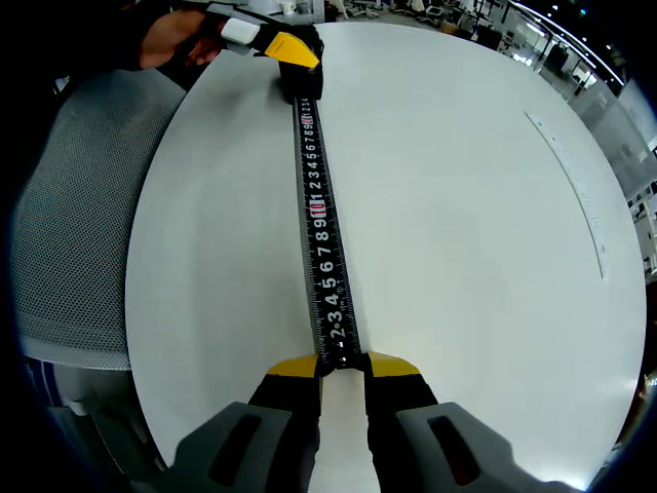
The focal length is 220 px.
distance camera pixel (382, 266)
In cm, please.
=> 14.2 cm.
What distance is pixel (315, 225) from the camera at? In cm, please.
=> 13.5 cm.
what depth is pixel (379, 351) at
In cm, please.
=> Approximately 12.6 cm.
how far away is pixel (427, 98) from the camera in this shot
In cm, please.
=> It's about 19.8 cm away.
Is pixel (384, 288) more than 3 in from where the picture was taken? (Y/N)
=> Y
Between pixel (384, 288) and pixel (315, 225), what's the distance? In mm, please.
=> Just about 59 mm.
